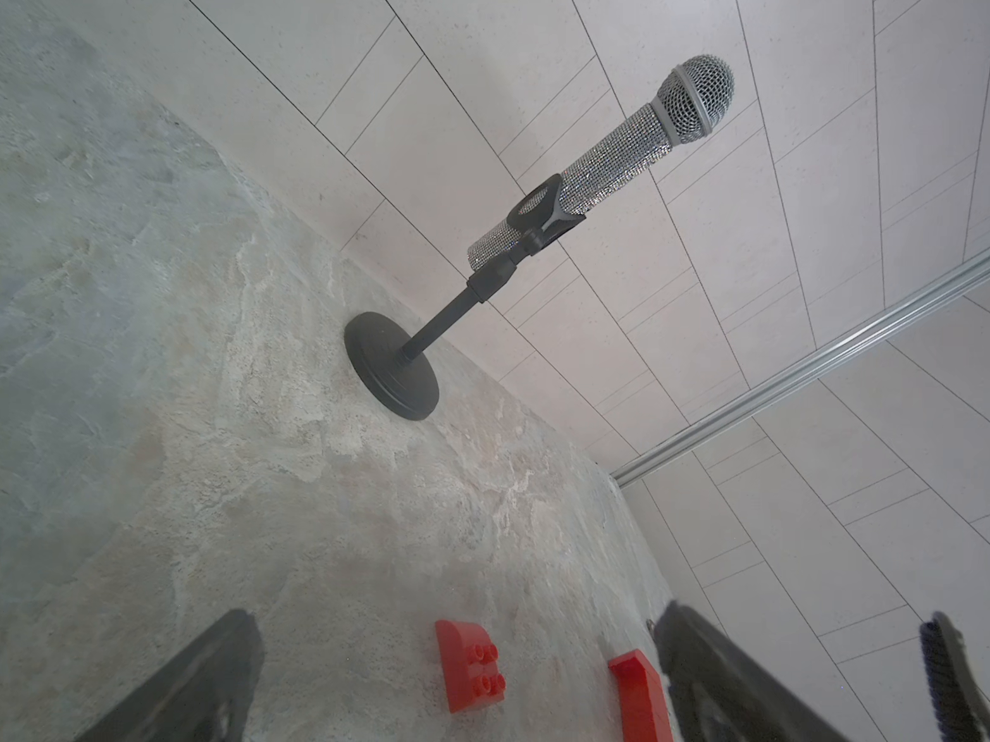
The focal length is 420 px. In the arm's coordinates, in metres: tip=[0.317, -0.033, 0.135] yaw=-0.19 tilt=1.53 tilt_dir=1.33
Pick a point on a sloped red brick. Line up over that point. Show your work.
Sloped red brick: pixel (470, 665)
Going straight down, the gripper lands: below the image
Offset right in the image ≈ 0.124 m
Offset up in the image ≈ 0.077 m
Image right, in the arm's axes = (cos(yaw), sin(yaw)) = (cos(-0.19), sin(-0.19)) = (0.982, -0.189)
Image up, in the arm's axes = (-sin(yaw), cos(yaw)) = (0.189, 0.982)
Move = offset right * image right + offset up * image up = 0.124 * (0.982, -0.189) + 0.077 * (0.189, 0.982) = (0.136, 0.052) m
Goal = tip + move = (0.317, -0.033) + (0.136, 0.052) = (0.453, 0.019) m
Distance to move = sqrt(0.136^2 + 0.052^2) = 0.146 m
Lined up before moving (within 0.02 m)? 0.146 >= 0.02, so no
